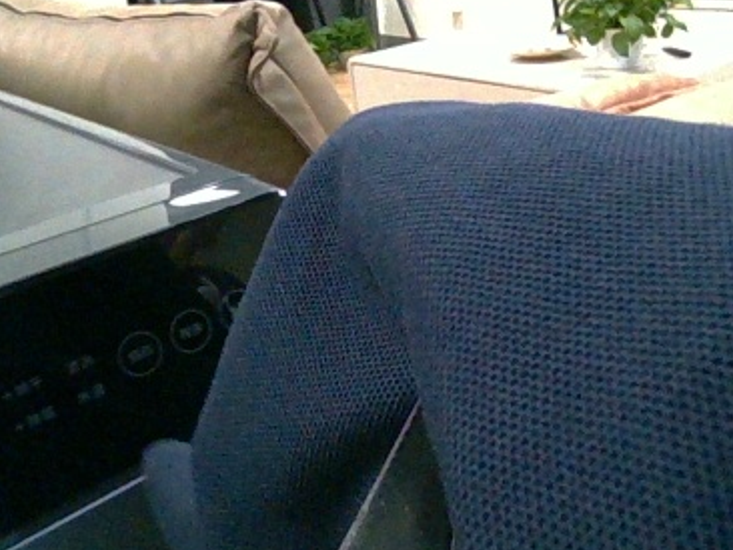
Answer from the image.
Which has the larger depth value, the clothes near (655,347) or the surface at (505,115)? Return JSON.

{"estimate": "surface at (505,115)"}

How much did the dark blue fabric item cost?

I can't tell its price from a photo.

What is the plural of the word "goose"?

Geese

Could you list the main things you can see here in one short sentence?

I can see dark blue mesh fabric, a glossy black panel with round button markings, a tan cushioned seat, green plants and a white cabinet.

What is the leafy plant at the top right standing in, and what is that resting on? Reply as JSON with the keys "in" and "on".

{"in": "white pot", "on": "white cabinet"}

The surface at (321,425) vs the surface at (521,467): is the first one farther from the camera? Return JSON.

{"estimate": true}

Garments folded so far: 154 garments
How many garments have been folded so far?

So far, 154 garments have been folded.

